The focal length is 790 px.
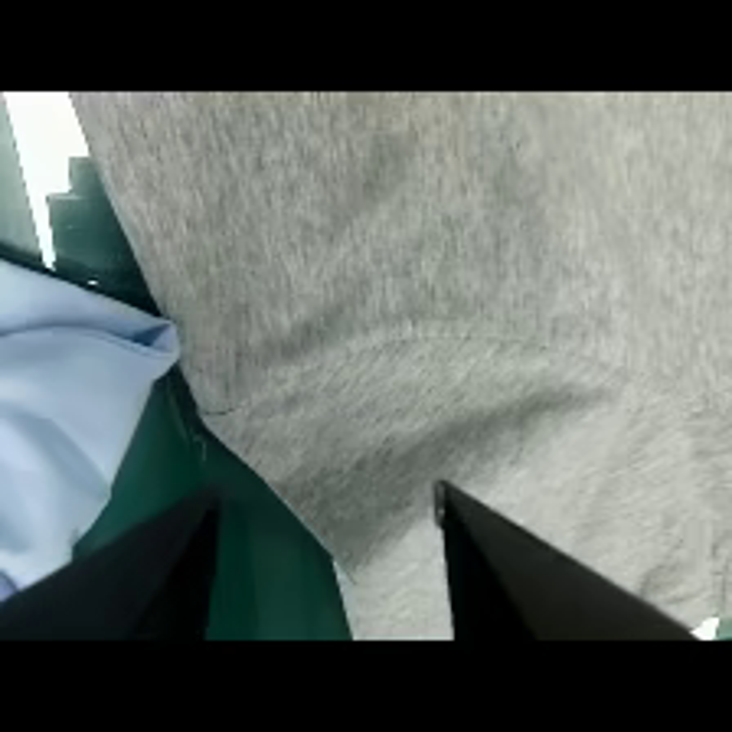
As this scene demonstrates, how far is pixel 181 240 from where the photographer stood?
217mm

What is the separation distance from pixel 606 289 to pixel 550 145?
5.2 centimetres

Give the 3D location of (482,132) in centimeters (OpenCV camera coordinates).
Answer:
(4.0, -7.0, 22.1)

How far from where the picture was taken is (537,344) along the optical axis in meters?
0.254

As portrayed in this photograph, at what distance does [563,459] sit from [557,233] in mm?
82

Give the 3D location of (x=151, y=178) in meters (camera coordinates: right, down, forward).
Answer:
(-0.050, -0.053, 0.209)

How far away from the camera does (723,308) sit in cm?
26.3

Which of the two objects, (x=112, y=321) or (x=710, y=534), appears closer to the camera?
(x=112, y=321)

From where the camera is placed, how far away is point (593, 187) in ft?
0.771

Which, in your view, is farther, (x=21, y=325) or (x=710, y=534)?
(x=710, y=534)

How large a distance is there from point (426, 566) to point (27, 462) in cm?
14.1

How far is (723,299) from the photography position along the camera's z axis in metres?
0.261

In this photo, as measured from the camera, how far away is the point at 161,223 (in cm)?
21.4

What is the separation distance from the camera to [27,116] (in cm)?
20.0

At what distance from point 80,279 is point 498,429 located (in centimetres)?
14.1

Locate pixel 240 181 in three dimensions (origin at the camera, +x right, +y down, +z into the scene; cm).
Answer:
(-2.7, -5.4, 21.4)

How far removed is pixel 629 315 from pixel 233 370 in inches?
5.09

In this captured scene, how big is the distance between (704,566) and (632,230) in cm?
15.1

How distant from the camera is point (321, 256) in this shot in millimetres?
227

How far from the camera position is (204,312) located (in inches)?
8.93
